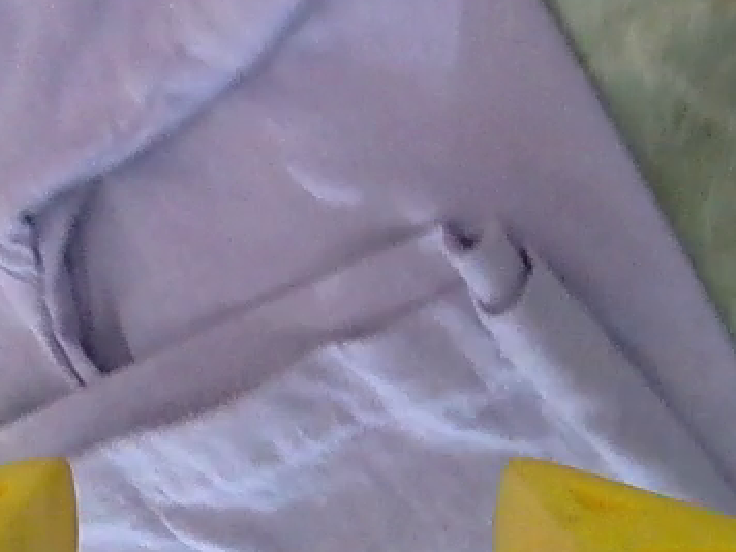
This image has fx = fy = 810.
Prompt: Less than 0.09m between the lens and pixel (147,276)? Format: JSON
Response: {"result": false}

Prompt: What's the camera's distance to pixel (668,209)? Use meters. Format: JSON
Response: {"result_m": 0.147}

